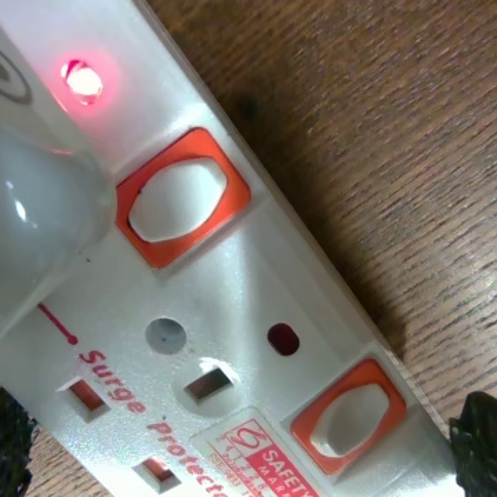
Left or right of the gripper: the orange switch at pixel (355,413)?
right
